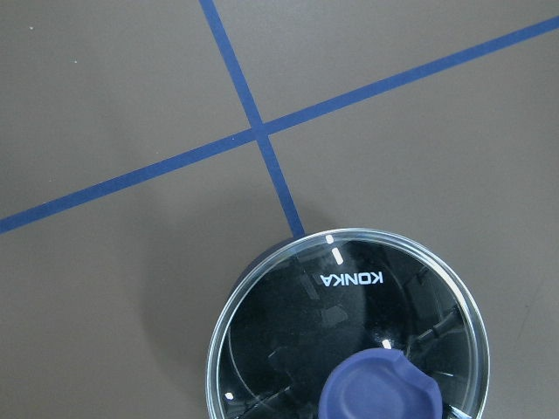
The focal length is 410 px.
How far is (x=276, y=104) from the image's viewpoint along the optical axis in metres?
0.33

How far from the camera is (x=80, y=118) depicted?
0.31m

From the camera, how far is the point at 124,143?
12.30 inches

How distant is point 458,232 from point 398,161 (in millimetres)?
81

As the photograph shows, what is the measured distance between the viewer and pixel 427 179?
0.34 m

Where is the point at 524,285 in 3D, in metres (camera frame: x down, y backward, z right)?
(0.065, -0.354, 0.214)

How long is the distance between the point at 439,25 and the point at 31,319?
404mm

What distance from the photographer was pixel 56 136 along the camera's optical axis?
306mm

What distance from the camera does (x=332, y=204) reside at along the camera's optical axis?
33.2 centimetres

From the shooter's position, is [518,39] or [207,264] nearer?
[207,264]

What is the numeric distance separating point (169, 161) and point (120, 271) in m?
0.09

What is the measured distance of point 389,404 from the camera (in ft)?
0.65

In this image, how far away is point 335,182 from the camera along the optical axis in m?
0.33

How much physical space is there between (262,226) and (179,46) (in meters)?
0.15

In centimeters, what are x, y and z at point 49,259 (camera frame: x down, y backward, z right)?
(3.7, -30.6, -17.4)

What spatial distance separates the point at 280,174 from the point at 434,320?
15.6 cm

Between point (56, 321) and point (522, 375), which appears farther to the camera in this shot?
point (522, 375)

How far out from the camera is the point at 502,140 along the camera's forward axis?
1.147ft

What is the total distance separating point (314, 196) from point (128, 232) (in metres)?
0.15

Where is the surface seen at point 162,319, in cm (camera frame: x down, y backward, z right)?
(8.5, -31.7, -9.2)

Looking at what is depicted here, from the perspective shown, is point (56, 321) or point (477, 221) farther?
point (477, 221)
